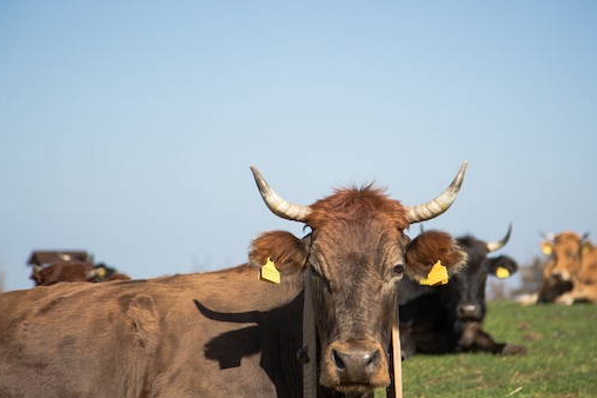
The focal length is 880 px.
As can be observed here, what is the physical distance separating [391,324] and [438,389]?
16.1ft

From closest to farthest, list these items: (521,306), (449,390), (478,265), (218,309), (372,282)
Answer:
1. (372,282)
2. (218,309)
3. (449,390)
4. (478,265)
5. (521,306)

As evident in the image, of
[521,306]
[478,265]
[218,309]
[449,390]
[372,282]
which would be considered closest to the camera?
[372,282]

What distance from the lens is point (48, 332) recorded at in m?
6.62

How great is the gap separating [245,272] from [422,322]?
25.3 feet

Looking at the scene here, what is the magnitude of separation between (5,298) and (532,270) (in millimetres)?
32541

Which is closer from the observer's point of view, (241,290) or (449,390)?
(241,290)

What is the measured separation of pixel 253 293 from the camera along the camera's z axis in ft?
22.1

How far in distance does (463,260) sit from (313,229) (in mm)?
1072

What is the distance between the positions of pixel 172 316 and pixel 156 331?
0.17m

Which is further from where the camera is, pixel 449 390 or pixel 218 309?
pixel 449 390

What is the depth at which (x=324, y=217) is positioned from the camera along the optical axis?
5.93m

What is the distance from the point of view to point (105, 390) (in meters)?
6.26

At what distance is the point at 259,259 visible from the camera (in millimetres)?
5934

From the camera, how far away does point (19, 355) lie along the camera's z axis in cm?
649

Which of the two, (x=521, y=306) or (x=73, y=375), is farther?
(x=521, y=306)

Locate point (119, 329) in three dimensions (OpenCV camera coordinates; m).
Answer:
(-1.33, 0.97, 6.56)

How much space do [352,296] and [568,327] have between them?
489 inches

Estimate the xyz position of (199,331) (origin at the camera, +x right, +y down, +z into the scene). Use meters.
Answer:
(-0.71, 0.95, 6.33)

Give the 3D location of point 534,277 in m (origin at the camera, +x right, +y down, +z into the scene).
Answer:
(9.99, 3.32, 37.04)

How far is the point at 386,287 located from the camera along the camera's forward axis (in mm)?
5646

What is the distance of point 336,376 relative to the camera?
5.20m

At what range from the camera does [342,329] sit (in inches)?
211
